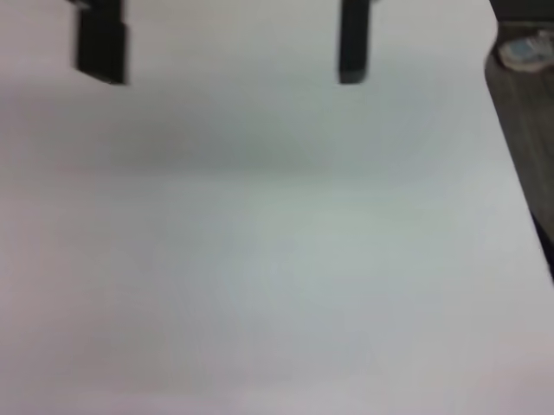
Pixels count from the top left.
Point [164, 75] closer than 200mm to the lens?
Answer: no
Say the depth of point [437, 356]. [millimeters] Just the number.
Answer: 257
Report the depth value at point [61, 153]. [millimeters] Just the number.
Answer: 302
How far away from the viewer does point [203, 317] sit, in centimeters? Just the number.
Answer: 25.9
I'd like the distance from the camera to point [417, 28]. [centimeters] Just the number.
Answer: 37.0
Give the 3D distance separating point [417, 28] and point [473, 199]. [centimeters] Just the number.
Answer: 13.8
